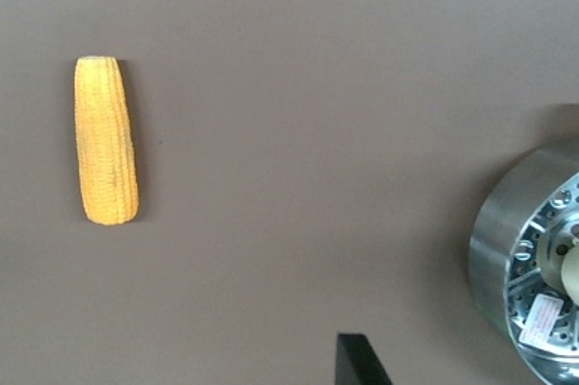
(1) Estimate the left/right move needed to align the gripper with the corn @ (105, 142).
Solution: Left by 7.8 cm
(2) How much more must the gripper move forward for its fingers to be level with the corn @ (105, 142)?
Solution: 34.9 cm
